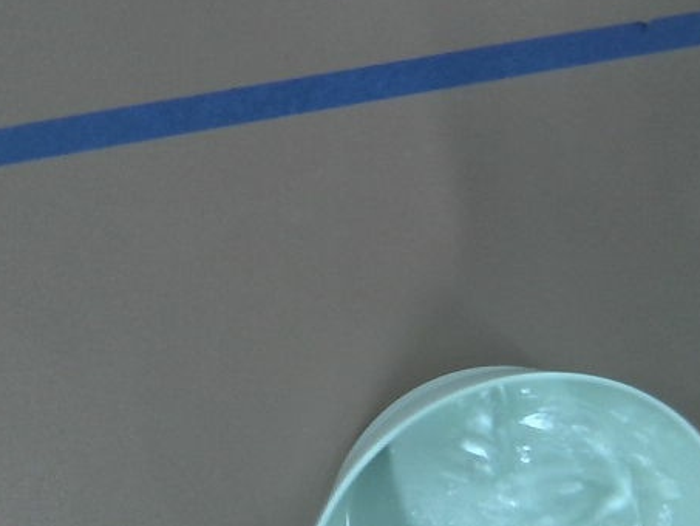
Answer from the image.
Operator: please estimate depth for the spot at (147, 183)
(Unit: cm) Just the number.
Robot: 20.7
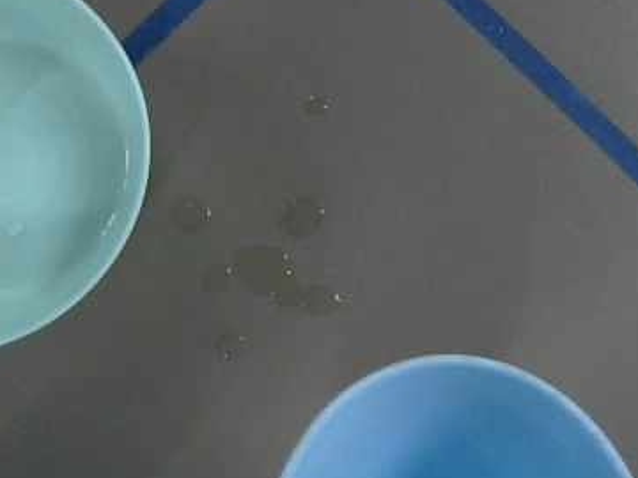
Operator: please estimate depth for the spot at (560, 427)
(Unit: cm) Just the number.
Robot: 15.8
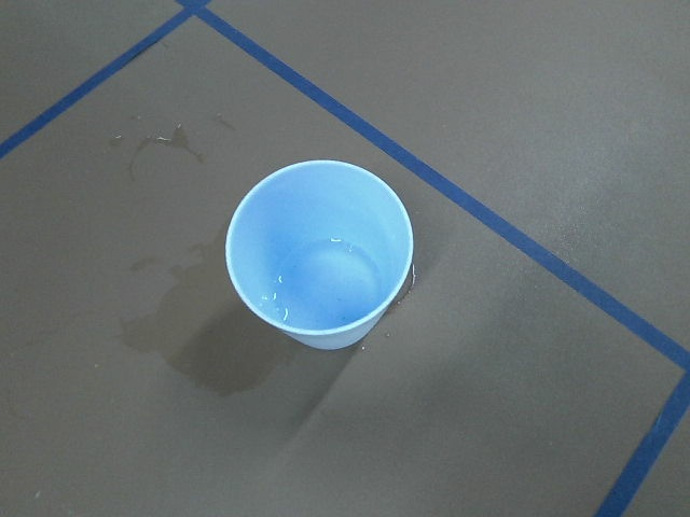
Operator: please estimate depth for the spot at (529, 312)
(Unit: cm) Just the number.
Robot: 27.6
